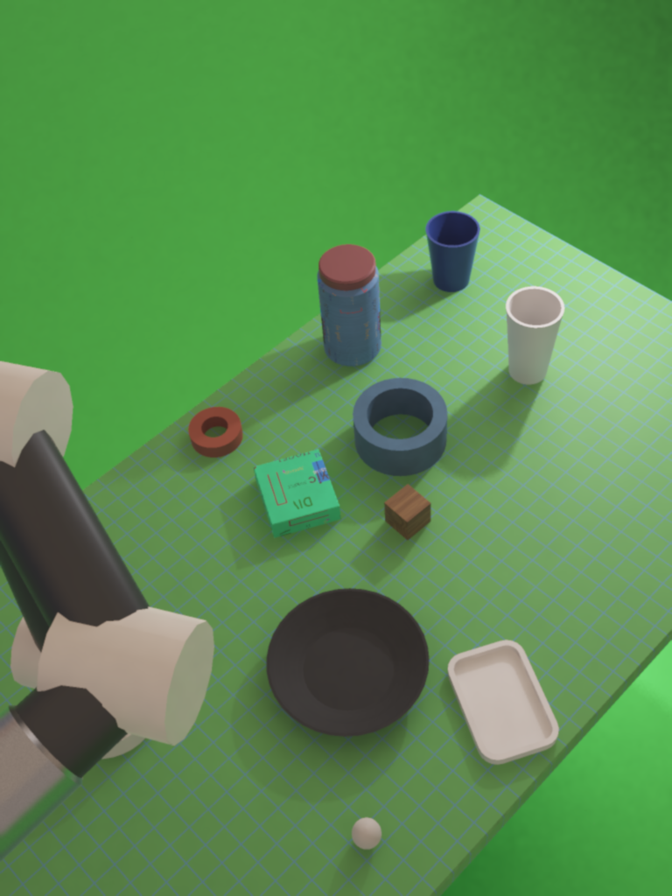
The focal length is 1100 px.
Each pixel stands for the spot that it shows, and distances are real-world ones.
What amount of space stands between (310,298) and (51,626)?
1.71 m

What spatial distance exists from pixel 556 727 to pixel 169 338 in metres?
1.48

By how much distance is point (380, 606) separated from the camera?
1.14 m

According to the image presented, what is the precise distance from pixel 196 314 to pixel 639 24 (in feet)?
4.92

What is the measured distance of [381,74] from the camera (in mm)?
2871

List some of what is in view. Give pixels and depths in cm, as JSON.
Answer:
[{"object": "ball", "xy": [366, 833], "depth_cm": 99.4}]

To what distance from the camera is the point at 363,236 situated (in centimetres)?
249.0

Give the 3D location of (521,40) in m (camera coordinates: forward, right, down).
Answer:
(2.928, 0.493, -1.079)

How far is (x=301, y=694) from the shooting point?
1.10 meters

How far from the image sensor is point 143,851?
102.2 cm

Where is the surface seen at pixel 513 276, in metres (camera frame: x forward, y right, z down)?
(1.458, 0.234, -0.226)

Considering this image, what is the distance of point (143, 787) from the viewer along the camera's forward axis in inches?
41.72

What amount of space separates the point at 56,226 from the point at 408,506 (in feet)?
5.46

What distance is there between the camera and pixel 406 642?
1123 mm

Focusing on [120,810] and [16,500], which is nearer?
[16,500]

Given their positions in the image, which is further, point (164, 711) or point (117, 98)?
point (117, 98)

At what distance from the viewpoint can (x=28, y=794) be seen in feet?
2.29
